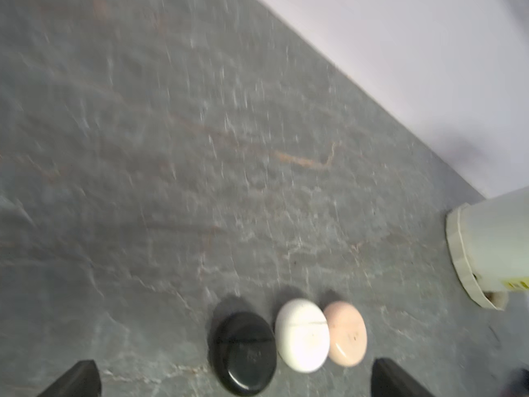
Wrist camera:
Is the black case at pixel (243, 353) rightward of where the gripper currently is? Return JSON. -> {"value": true}
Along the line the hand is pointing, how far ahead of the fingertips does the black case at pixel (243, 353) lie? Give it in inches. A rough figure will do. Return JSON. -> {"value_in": 2}
